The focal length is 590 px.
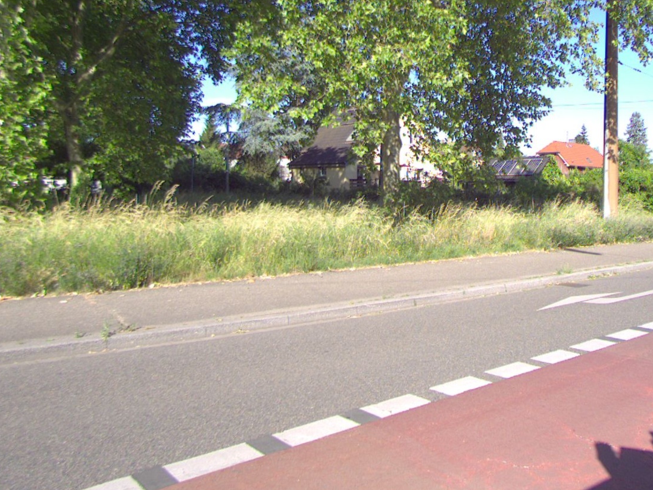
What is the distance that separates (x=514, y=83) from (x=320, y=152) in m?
30.1

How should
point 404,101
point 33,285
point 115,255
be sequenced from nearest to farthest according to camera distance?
point 33,285, point 115,255, point 404,101

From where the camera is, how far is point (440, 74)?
11.2 meters

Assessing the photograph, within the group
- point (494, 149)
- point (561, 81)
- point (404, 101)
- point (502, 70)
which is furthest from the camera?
point (494, 149)

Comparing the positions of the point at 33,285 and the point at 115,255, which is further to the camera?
the point at 115,255

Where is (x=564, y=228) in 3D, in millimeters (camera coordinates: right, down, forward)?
(5905, -361, 14163)

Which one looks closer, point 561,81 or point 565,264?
point 565,264

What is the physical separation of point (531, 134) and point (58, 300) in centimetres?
1307

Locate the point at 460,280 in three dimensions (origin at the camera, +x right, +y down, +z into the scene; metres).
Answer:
(2.16, 0.55, 9.42)

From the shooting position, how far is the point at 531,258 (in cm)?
1200

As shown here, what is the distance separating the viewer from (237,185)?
50.0 meters

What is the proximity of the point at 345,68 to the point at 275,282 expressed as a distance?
15.1ft

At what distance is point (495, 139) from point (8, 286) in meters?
15.1

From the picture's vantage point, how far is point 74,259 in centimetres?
871

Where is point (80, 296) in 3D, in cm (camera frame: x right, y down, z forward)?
(-313, 61, 805)

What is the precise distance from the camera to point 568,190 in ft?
106

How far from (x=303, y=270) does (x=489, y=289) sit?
3056 millimetres

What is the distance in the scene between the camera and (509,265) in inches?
438

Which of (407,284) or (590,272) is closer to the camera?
(407,284)

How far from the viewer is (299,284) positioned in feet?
29.2

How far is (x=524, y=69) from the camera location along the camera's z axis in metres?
16.7

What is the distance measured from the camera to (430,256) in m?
11.7

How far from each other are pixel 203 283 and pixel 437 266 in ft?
13.8
